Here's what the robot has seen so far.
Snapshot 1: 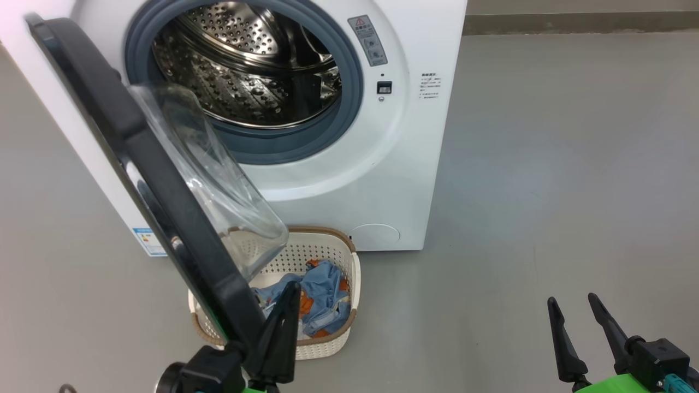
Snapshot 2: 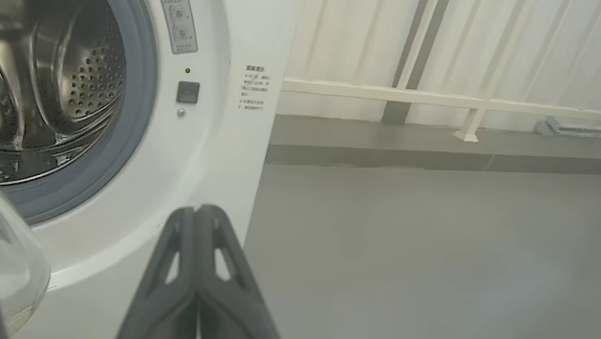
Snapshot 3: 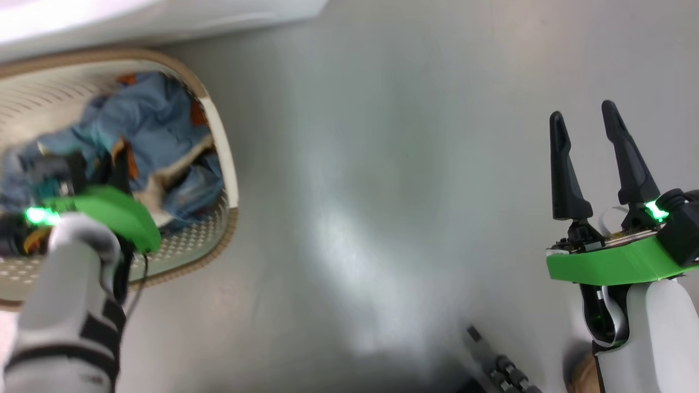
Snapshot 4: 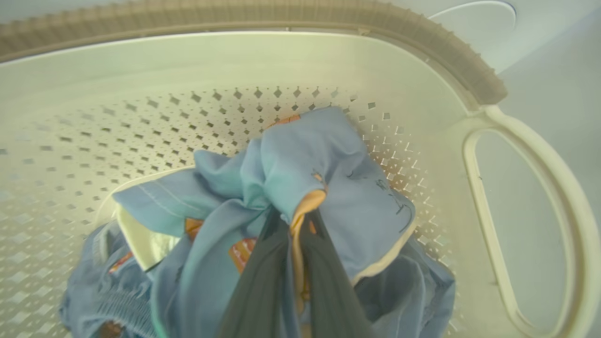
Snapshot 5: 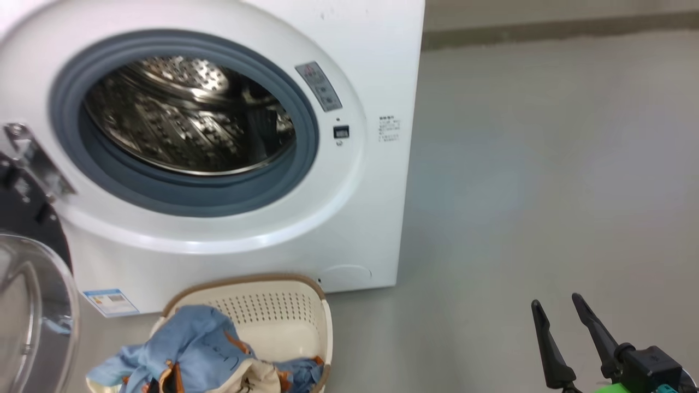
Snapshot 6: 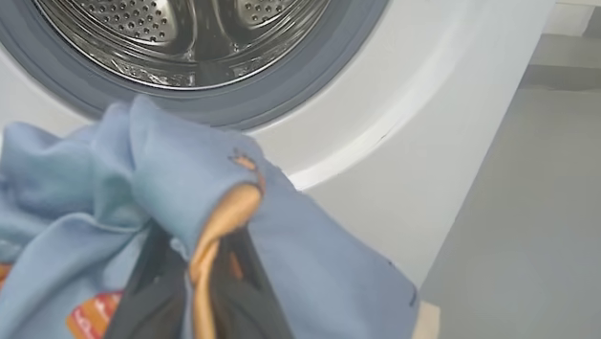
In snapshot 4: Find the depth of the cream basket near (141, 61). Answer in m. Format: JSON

{"value_m": 0.10}

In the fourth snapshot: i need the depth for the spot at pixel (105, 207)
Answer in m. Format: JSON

{"value_m": 0.20}

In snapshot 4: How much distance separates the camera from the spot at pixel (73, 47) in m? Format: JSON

{"value_m": 0.09}

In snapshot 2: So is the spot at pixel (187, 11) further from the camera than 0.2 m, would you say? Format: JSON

{"value": true}

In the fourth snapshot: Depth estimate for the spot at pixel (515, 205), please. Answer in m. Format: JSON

{"value_m": 0.26}

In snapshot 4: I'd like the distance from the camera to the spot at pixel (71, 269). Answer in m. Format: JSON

{"value_m": 0.18}

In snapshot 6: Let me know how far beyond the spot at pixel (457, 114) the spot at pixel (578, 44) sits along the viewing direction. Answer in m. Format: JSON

{"value_m": 1.08}

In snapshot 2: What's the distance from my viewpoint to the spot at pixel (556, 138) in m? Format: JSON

{"value_m": 1.97}

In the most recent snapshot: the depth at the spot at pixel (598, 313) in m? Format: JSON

{"value_m": 0.73}

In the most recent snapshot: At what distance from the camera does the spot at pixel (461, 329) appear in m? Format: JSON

{"value_m": 0.67}

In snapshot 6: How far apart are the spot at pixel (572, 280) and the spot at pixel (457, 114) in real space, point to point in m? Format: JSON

{"value_m": 0.48}

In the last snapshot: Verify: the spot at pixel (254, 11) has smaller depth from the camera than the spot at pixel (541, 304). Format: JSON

{"value": true}

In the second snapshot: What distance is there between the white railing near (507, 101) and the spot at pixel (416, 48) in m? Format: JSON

{"value_m": 0.41}

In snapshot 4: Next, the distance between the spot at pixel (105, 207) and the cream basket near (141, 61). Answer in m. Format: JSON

{"value_m": 0.16}

